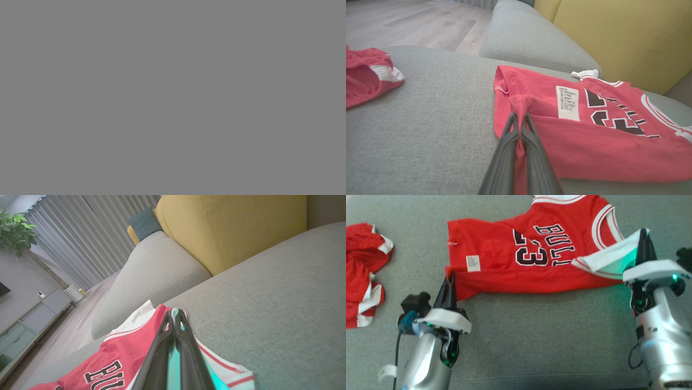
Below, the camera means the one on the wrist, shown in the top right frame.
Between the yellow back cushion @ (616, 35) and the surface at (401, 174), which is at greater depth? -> The yellow back cushion @ (616, 35), I'd say.
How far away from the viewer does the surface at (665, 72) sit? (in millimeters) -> I'd say 516 mm.
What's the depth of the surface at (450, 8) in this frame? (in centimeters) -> That's 217.4 cm.
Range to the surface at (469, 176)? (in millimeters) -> Roughly 121 mm.
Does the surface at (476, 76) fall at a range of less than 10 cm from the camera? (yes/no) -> no
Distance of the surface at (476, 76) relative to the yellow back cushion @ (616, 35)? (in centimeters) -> About 70.8 cm apart.
